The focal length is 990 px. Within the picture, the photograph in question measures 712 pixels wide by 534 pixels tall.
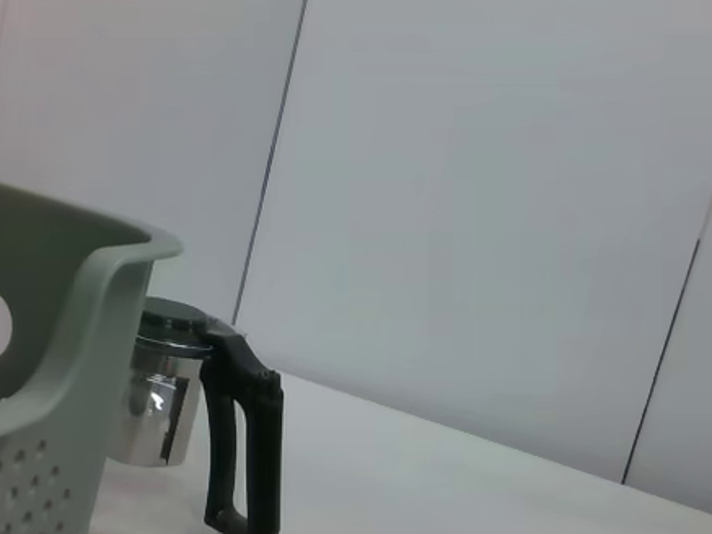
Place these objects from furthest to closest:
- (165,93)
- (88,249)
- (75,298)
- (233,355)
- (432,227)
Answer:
(432,227) → (165,93) → (233,355) → (88,249) → (75,298)

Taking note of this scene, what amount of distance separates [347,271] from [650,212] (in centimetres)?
26.6

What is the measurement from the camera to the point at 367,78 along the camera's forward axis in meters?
0.880

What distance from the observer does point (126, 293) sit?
0.895ft

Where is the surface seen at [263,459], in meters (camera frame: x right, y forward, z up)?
(-0.047, 0.496, -0.098)

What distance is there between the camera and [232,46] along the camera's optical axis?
2.664ft

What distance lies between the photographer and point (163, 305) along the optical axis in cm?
52.9

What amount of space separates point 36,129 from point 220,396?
226 mm

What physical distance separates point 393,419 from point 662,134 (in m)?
0.328

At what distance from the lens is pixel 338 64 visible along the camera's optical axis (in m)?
0.885

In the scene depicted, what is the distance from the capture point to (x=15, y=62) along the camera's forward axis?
0.583 meters

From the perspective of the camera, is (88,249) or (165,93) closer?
(88,249)

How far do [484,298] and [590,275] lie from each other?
92 mm

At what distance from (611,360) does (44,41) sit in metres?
0.525

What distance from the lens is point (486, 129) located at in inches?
33.86

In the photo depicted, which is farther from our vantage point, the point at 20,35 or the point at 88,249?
the point at 20,35

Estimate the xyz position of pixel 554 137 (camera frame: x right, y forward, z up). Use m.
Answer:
(0.167, 0.847, 0.109)

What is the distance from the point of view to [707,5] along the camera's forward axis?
807 millimetres

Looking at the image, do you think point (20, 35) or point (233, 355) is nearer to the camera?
point (233, 355)

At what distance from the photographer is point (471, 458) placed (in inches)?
31.84

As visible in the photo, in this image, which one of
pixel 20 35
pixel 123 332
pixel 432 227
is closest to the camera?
pixel 123 332

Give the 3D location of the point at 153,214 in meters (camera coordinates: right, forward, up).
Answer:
(-0.155, 0.763, 0.041)

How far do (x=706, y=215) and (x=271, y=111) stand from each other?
1.259ft
